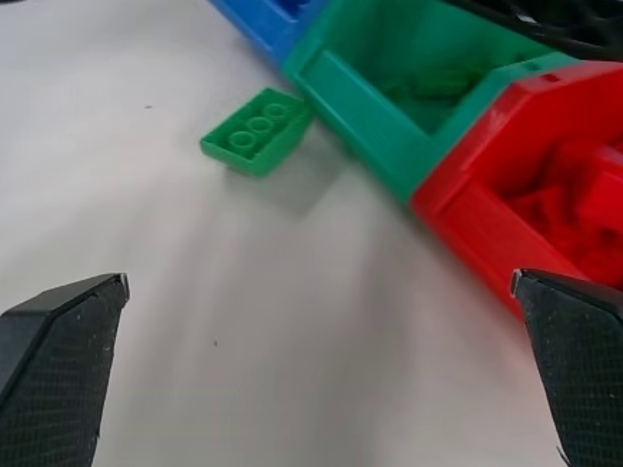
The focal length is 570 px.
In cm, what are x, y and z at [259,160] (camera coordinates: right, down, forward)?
(-2.6, -3.5, 27.4)

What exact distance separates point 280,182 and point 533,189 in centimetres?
11.9

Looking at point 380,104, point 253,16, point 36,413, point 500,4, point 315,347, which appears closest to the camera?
point 36,413

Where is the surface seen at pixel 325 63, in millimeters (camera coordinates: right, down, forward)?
(7, -88, 294)

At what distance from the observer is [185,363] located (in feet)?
0.70

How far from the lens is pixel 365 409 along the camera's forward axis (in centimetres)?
20.4

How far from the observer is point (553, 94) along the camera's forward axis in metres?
0.23

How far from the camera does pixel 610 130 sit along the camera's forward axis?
0.27m

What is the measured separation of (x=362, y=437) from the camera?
0.20m

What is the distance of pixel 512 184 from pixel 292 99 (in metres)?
0.12

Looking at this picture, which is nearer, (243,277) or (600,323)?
(600,323)

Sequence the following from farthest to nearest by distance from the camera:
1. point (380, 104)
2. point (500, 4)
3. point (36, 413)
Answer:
point (380, 104) → point (500, 4) → point (36, 413)

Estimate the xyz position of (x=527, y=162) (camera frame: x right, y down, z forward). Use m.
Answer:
(0.093, -0.031, 0.246)

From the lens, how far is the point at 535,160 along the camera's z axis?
249mm

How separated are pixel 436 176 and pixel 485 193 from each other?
0.02 m

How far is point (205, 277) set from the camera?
9.49 inches

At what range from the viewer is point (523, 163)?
24.5cm

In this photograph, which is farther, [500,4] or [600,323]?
[500,4]

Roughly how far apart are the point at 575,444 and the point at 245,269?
177 mm

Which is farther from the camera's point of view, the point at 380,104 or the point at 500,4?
the point at 380,104

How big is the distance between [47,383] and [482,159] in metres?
0.20

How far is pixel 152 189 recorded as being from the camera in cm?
27.7

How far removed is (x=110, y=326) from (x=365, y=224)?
19.0 centimetres
